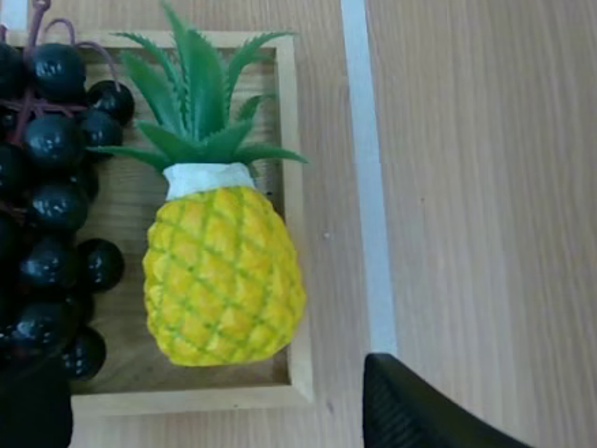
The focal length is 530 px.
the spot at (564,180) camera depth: 26.5cm
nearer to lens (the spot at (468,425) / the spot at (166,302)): the spot at (468,425)
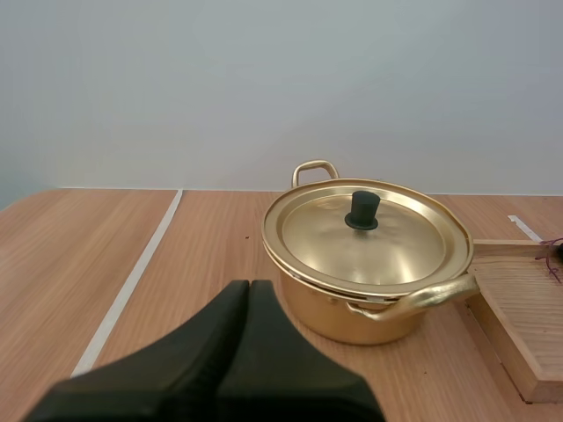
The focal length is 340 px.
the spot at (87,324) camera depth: 28.2cm
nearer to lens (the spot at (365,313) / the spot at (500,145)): the spot at (365,313)
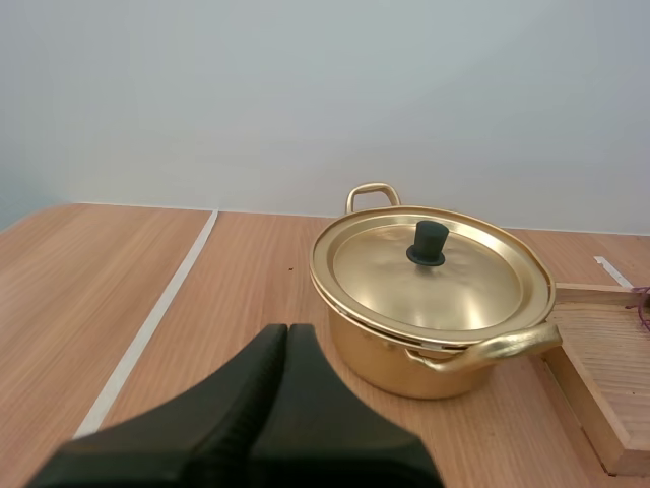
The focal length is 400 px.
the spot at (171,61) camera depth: 40.5cm
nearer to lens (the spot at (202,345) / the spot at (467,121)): the spot at (202,345)
